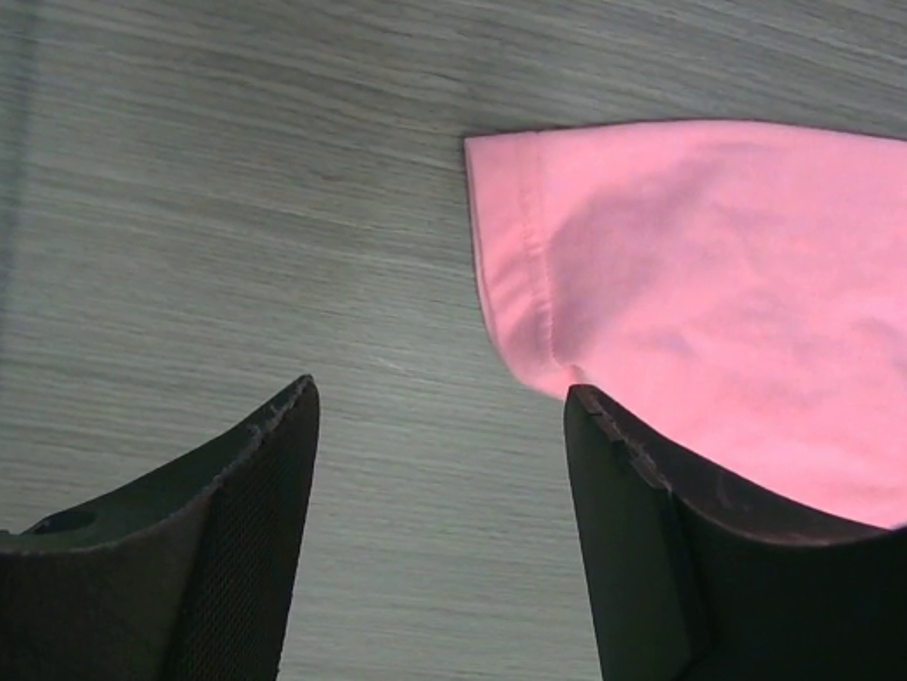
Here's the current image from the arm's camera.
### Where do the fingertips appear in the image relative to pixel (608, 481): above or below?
above

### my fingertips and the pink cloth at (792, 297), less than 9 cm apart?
no

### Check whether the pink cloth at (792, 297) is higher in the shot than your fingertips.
yes

